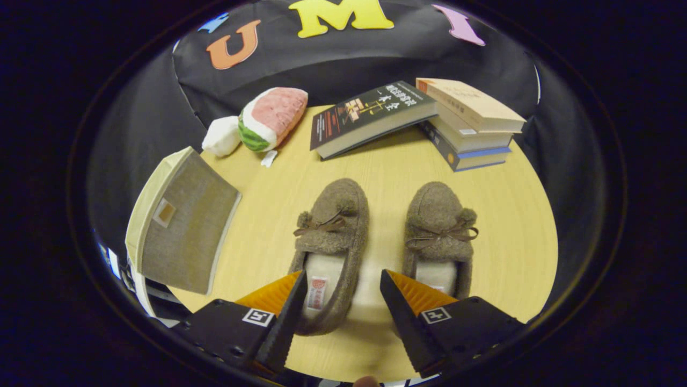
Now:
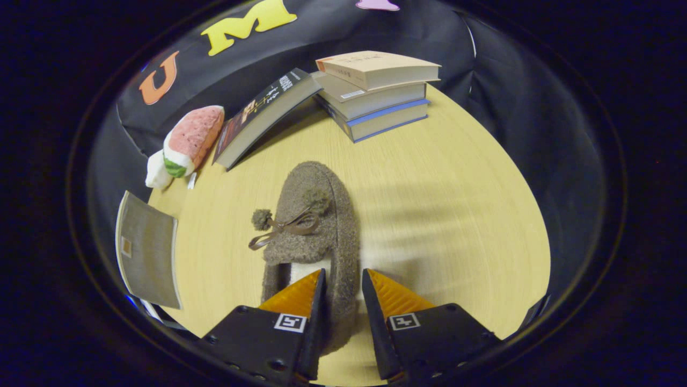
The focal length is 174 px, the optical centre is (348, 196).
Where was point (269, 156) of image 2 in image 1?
[374, 160]
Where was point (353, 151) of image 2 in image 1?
[452, 178]
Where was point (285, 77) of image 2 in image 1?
[395, 88]
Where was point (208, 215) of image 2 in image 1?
[292, 201]
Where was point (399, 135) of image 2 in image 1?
[485, 173]
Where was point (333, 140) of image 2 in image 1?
[436, 164]
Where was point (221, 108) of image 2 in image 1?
[306, 94]
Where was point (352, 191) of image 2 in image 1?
hidden
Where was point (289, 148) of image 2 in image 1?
[396, 159]
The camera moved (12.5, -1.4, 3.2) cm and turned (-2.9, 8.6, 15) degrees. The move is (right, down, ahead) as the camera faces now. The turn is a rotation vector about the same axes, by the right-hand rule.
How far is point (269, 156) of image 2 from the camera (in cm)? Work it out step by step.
Same point in image 1: (374, 160)
Lens distortion: too large to triangulate
Depth ≈ 28.9 cm
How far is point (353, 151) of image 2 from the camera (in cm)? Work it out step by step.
Same point in image 1: (452, 178)
Lens distortion: too large to triangulate
Depth ≈ 25.6 cm
